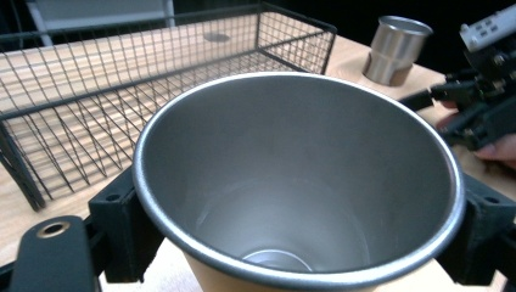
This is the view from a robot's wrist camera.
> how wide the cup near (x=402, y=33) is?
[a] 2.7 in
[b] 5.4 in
a
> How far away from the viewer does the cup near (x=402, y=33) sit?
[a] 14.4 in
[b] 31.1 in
a
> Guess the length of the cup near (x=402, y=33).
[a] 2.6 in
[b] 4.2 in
b
